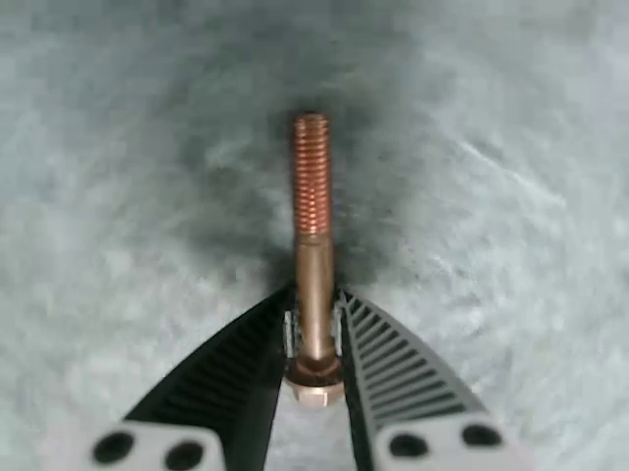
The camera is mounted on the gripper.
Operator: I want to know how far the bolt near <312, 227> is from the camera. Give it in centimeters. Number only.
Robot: 10.5
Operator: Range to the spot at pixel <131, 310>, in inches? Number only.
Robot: 4.5
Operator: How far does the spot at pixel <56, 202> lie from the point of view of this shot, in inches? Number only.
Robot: 4.0
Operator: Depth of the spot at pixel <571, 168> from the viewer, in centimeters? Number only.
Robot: 11.1
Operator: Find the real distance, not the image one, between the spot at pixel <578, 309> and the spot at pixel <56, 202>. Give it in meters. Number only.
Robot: 0.140
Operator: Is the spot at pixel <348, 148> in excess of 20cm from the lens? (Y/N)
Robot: N
